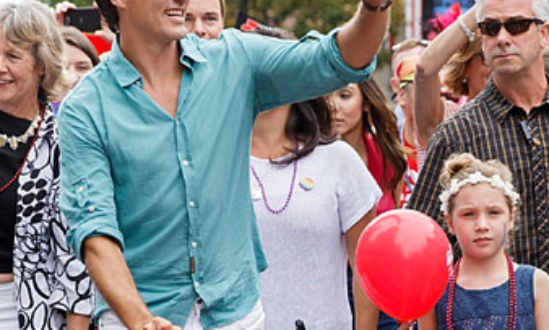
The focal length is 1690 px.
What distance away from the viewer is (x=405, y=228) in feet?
18.9

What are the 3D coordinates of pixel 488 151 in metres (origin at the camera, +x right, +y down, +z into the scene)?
(0.82, -0.05, 6.50)

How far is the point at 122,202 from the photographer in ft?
17.5

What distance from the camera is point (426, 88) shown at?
7.62m

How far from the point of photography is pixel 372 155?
849 centimetres

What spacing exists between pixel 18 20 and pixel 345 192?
6.09 ft

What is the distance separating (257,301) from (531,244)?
1377mm

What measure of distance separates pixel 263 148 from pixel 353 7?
30.6 m

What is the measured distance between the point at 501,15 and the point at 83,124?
1867 millimetres

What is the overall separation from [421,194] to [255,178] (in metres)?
1.15

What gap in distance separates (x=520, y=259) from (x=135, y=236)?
1809 millimetres

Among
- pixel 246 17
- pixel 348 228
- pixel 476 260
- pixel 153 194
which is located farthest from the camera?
pixel 246 17

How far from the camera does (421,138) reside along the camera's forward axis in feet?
26.2

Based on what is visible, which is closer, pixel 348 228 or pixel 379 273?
pixel 379 273

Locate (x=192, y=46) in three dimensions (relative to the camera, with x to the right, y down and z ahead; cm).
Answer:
(-26, -38, 545)

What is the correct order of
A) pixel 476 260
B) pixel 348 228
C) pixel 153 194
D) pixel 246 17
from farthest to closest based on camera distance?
pixel 246 17 → pixel 348 228 → pixel 476 260 → pixel 153 194

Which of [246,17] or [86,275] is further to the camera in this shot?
[246,17]

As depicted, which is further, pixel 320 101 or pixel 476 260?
pixel 320 101

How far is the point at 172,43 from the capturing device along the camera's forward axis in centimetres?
546

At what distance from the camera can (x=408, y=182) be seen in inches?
351

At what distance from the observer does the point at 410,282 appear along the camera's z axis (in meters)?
5.71

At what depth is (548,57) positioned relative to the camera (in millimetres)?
7467

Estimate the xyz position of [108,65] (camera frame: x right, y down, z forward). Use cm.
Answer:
(-53, -32, 544)
